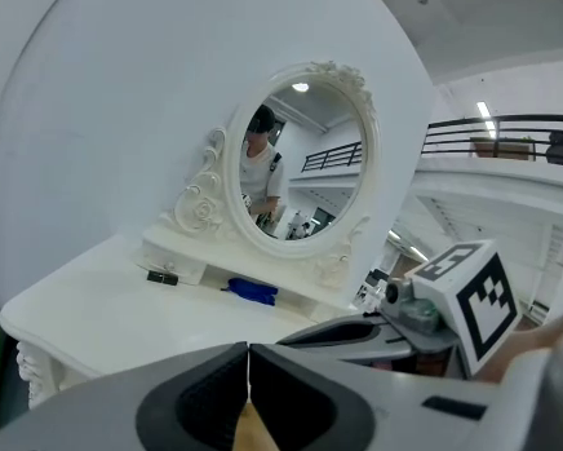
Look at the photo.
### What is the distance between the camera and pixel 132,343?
0.203 meters

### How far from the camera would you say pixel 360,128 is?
0.722 meters

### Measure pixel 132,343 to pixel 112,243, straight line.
0.370 meters

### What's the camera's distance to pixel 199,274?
0.465 meters

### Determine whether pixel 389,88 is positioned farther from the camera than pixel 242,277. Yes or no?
Yes

